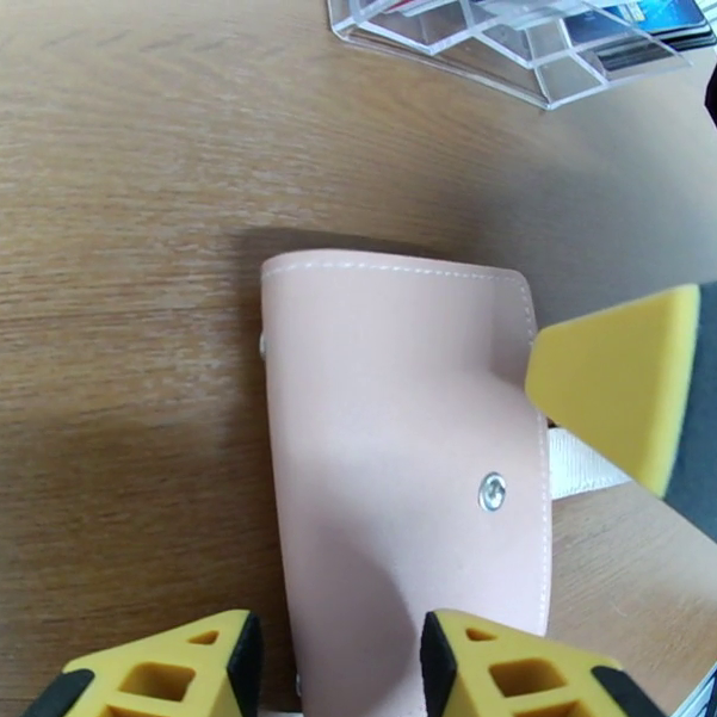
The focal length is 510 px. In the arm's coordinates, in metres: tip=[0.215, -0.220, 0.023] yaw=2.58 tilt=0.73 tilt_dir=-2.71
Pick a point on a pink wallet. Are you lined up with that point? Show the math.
Pink wallet: pixel (408, 437)
Going straight down, the gripper lands at: (362, 622)
Gap right in the picture ≈ 0.008 m
Gap up in the picture ≈ 0.037 m
Picture right, in the arm's axes = (cos(yaw), sin(yaw)) = (cos(2.58), sin(2.58)) = (-0.846, 0.533)
Picture up, in the arm's axes = (-sin(yaw), cos(yaw)) = (-0.533, -0.846)
Move = gap right × picture right + gap up × picture up = 0.008 × (-0.846, 0.533) + 0.037 × (-0.533, -0.846) = (-0.026, -0.027) m
Goal = tip + move = (0.215, -0.220) + (-0.026, -0.027) = (0.189, -0.247) m
Length of the move = √((-0.026)² + (-0.027)²) = 0.037 m
Lined up (within 0.02 m)? 0.037 ≥ 0.02, so no
